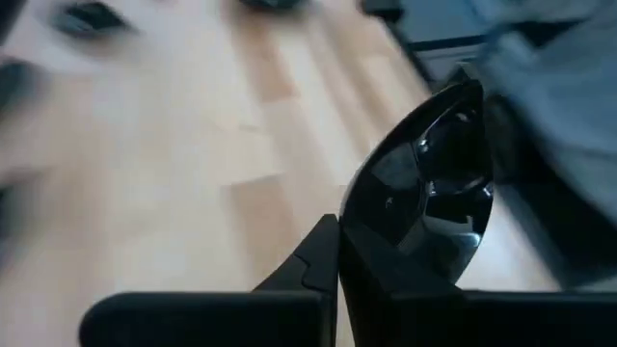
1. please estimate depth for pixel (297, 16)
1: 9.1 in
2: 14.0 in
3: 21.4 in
2: 14.0 in
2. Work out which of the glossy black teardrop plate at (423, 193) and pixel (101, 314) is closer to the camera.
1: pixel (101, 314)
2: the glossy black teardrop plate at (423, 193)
1: pixel (101, 314)
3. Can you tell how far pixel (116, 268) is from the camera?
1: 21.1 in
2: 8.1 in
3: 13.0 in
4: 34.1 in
2: 8.1 in
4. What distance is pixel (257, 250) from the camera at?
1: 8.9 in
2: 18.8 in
1: 8.9 in
